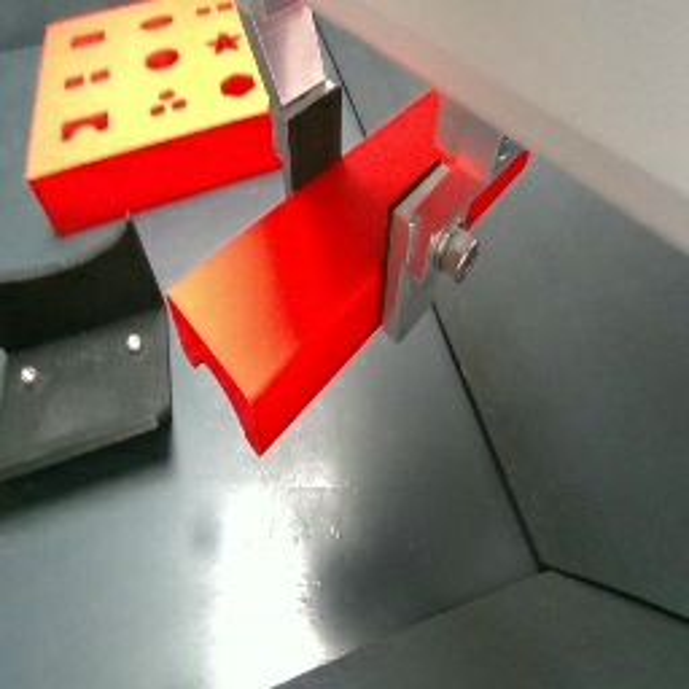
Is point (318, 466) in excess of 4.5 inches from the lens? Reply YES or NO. YES.
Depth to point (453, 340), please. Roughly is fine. 12 inches.
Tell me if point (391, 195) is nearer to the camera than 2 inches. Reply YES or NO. NO.
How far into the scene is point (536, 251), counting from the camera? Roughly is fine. 11 inches.
